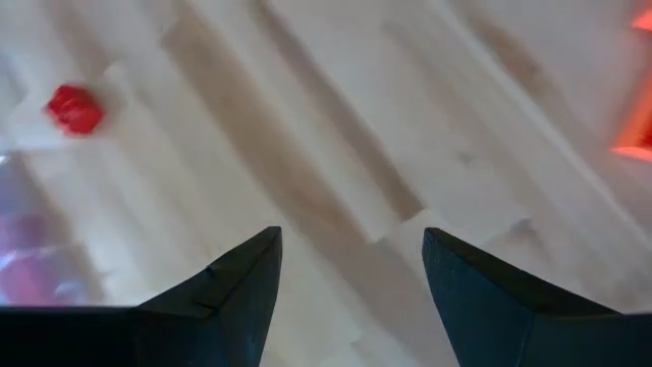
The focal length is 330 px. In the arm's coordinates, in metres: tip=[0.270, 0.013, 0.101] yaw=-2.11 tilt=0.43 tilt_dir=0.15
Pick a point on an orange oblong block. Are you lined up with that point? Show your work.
Orange oblong block: pixel (633, 146)
Where the gripper would land: (394, 211)
Error right in the image: about 0.135 m
Error up in the image: about 0.041 m
Image right, in the arm's axes = (cos(yaw), sin(yaw)) = (cos(-2.11), sin(-2.11)) = (-0.513, -0.858)
Image up, in the arm's axes = (-sin(yaw), cos(yaw)) = (0.858, -0.513)
Move = error right * image right + error up * image up = 0.135 * (-0.513, -0.858) + 0.041 * (0.858, -0.513) = (-0.034, -0.137) m
Goal = tip + move = (0.270, 0.013) + (-0.034, -0.137) = (0.236, -0.124) m
Distance to move = sqrt((-0.034)^2 + (-0.137)^2) = 0.141 m
Lined up (within 0.02 m)? 0.141 >= 0.02, so no
